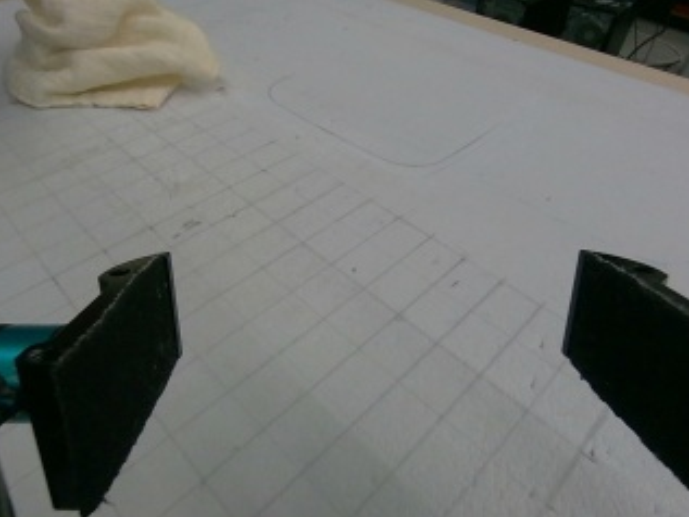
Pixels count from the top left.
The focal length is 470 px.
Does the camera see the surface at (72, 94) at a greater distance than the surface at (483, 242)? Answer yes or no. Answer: yes
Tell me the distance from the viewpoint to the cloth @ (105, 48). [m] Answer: roughly 0.299 m
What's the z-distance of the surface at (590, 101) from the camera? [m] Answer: roughly 0.342 m
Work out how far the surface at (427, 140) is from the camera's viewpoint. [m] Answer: roughly 0.294 m
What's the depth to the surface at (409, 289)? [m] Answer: roughly 0.206 m
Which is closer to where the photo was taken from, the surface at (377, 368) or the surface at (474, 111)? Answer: the surface at (377, 368)
